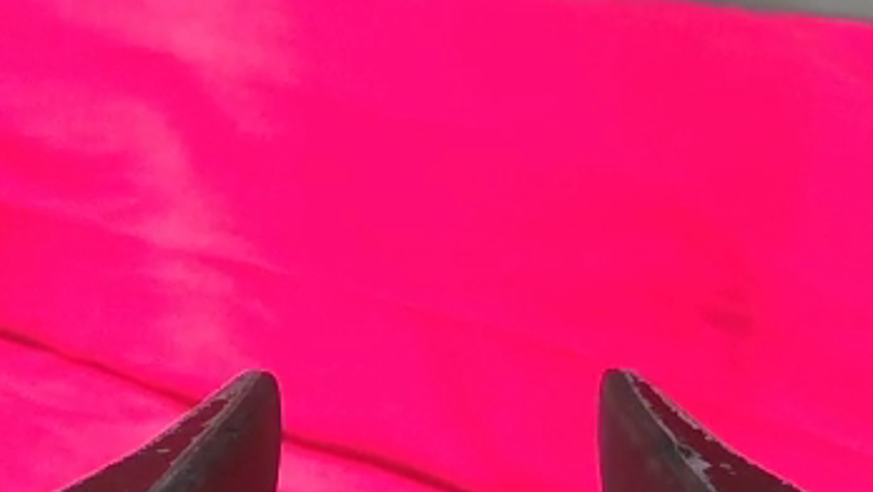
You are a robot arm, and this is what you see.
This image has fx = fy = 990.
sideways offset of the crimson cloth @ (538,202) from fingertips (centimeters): right: 2.1
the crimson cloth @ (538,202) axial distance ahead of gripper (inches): 2.9
